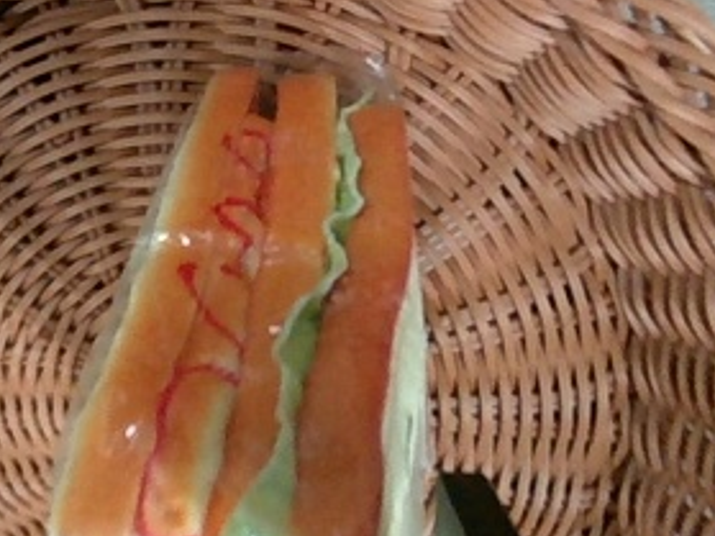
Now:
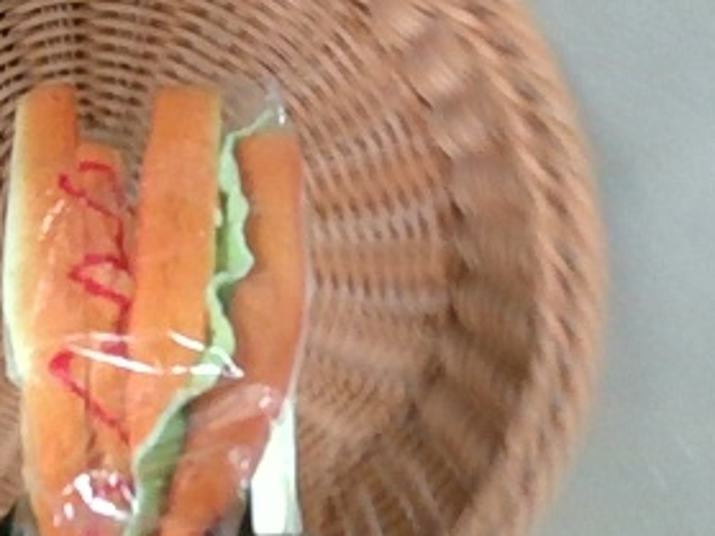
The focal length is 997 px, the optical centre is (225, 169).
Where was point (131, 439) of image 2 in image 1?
moved
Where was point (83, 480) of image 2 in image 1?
moved
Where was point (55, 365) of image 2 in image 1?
moved
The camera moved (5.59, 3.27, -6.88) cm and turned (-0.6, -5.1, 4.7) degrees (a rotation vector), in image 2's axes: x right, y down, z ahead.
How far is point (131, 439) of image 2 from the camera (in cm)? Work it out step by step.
Same point in image 1: it moved, so can't triangulate
Depth by eye ≈ 12.7 cm
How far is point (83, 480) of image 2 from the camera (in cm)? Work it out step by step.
Same point in image 1: it moved, so can't triangulate
Depth by eye ≈ 12.4 cm
